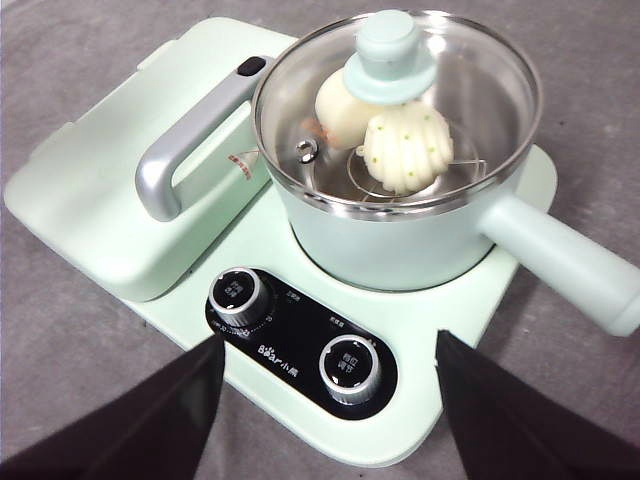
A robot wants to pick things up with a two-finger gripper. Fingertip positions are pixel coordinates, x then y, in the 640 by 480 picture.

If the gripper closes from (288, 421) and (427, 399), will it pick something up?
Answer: No

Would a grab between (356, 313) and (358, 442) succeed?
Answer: No

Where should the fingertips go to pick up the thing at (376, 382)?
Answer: [[296, 368], [410, 378]]

